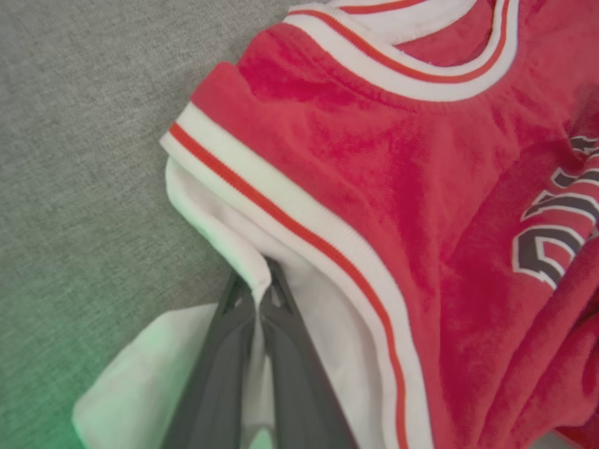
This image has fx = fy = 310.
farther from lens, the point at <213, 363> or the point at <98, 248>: point at <98, 248>
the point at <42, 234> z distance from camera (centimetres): 7.8
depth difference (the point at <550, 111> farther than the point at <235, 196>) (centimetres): 8.5
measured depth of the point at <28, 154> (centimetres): 8.0
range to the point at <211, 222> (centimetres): 9.1
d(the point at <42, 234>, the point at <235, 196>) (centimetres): 5.7
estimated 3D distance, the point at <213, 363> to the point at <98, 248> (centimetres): 5.2
